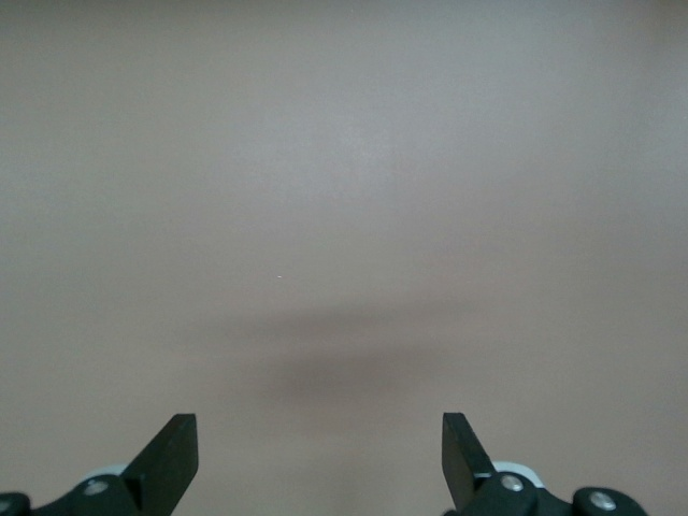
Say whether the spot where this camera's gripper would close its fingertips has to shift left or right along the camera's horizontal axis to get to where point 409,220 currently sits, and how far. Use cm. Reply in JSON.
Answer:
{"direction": "right", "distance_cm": 9.7}

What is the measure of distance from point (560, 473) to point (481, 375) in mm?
202

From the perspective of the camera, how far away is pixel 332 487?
2.065 feet

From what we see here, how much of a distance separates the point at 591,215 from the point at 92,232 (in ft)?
2.316

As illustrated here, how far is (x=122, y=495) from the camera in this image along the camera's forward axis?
0.334 ft

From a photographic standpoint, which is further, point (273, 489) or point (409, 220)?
point (273, 489)

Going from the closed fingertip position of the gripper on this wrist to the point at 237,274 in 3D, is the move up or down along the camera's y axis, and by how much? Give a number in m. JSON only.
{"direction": "up", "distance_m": 0.045}

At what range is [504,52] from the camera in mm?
561

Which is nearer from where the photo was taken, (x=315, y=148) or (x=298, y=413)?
(x=315, y=148)

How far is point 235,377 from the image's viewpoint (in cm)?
60.9

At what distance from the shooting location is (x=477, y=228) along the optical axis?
587 millimetres

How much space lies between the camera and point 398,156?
575 mm

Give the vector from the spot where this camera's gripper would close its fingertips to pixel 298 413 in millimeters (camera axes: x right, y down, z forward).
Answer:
(-62, 161, 452)

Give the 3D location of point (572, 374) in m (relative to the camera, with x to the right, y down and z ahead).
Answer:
(0.333, 0.166, 0.613)

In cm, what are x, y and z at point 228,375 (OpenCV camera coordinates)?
(-17.4, 16.6, 60.9)

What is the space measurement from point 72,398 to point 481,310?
614 mm

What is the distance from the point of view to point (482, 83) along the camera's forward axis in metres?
0.565

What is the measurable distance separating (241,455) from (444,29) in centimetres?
67.3

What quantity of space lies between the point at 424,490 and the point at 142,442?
1.415ft

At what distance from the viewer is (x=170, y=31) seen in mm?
554

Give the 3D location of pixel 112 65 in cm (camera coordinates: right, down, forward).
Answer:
(-31.8, -26.7, 55.8)

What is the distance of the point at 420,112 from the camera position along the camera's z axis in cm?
56.9

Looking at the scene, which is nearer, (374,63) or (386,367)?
(374,63)

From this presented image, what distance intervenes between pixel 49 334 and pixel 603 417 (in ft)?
2.715

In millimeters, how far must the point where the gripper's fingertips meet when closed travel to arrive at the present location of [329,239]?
434
